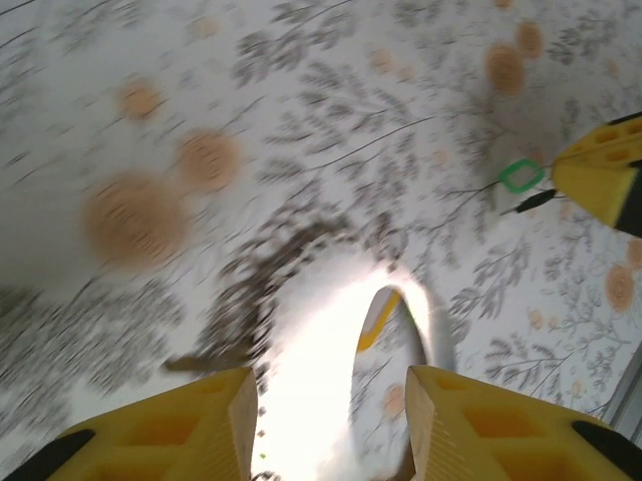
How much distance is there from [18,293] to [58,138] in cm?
6.3

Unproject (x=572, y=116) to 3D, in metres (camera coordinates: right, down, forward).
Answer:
(0.196, -0.099, 0.306)

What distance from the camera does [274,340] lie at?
0.19m

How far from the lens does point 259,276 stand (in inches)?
7.42

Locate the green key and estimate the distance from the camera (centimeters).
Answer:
(520,176), 27.4 centimeters

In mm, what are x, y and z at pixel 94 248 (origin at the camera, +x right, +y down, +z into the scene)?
(-94, 3, 159)

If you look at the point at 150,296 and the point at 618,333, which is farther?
the point at 618,333

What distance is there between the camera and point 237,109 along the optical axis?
0.621 feet

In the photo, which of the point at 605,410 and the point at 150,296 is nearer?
the point at 150,296

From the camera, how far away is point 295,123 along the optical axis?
0.20 meters

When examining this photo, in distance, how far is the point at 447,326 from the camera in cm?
23.7

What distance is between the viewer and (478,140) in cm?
25.9

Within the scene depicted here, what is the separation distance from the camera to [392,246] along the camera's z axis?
22.3cm

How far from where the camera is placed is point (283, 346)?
191 mm

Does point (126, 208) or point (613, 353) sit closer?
point (126, 208)

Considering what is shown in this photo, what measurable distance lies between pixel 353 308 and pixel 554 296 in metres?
0.17

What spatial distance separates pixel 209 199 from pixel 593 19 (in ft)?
1.18

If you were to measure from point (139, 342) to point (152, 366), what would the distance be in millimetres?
12
